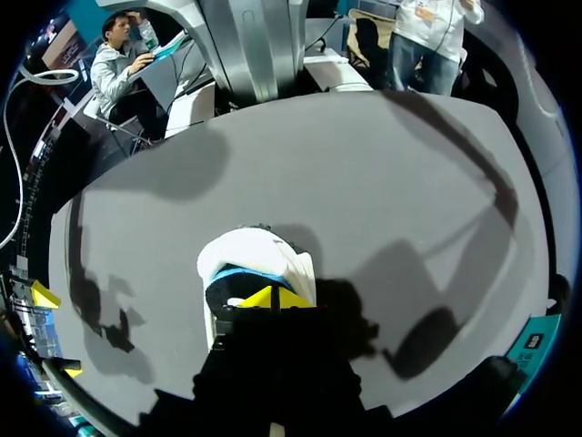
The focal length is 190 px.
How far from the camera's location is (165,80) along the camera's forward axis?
0.66 m

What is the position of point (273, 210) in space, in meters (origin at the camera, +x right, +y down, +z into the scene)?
(-0.011, -0.007, 0.224)

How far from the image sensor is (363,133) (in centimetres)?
24.7

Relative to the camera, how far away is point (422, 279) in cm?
17.9

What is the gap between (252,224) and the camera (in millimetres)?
222

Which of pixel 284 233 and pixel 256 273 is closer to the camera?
pixel 256 273

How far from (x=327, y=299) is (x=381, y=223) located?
4.22 inches

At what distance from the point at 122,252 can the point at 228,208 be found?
207 millimetres

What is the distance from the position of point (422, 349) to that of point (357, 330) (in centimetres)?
10.5

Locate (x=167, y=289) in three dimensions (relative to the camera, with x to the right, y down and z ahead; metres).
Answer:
(-0.150, 0.095, 0.206)

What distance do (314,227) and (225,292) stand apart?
0.429 feet

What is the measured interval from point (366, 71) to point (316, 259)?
149.0 cm

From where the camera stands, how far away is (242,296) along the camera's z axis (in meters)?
0.11

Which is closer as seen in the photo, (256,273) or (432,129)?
(256,273)

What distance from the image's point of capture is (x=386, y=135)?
24.3cm

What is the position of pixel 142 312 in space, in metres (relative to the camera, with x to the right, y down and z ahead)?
(-0.203, 0.138, 0.197)

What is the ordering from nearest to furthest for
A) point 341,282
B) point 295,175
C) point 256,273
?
point 256,273 → point 341,282 → point 295,175

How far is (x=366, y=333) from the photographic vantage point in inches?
6.69

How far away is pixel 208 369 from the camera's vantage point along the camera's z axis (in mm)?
54

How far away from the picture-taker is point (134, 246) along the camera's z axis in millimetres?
230

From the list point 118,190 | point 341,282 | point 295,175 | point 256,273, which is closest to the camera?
point 256,273

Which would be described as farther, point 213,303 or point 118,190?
point 118,190

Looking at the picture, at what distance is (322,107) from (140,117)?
1314 millimetres
